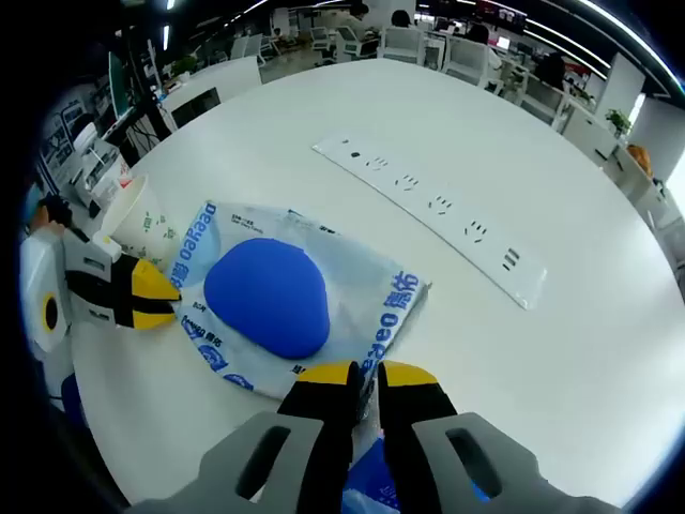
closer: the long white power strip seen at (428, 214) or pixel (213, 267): Pixel (213, 267).
